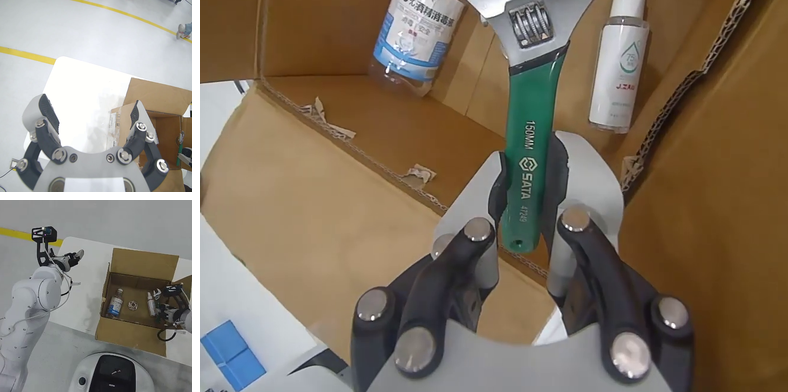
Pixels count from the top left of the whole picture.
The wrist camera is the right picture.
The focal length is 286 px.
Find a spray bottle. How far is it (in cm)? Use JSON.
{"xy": [620, 56], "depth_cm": 23.7}
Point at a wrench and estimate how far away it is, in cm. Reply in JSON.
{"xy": [535, 31], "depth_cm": 10.3}
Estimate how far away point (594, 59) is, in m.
0.276
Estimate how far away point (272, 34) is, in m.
0.219
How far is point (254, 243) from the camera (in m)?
0.203
